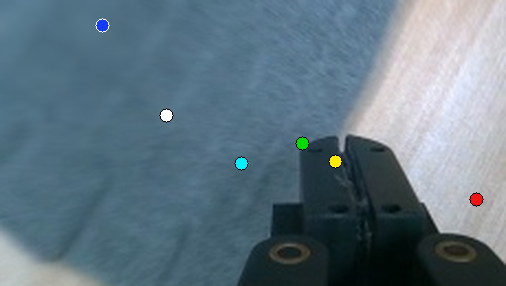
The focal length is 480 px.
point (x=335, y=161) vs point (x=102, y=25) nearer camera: point (x=335, y=161)
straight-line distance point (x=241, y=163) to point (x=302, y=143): 16 mm
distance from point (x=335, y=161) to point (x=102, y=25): 65 mm
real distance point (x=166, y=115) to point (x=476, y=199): 87 mm
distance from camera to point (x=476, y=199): 129 mm
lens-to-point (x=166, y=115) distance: 119 mm
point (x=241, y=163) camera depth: 119 mm
